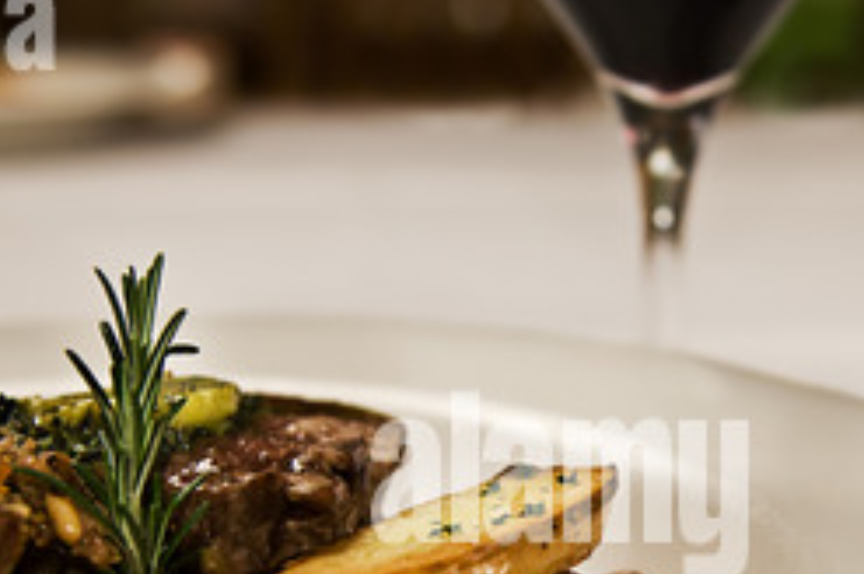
nearer item, the grilled meat slice seen at column 281, row 488 vs the wine glass stem: the grilled meat slice
camera-to-surface at column 522, row 512 distance: 0.387 m
true distance the surface at column 687, row 565 to the roasted potato wedge seen at column 414, row 568: 0.071 m
the rosemary sprig camera depth: 0.384 m
